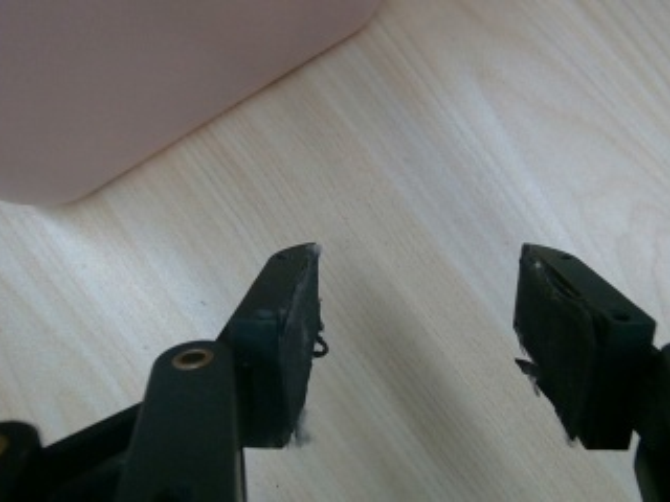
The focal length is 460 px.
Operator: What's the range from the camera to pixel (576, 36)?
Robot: 163 millimetres.
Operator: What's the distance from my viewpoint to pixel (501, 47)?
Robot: 163 millimetres.
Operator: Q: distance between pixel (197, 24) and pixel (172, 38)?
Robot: 7 millimetres.
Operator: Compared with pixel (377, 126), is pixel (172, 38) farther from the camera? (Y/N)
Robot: N.
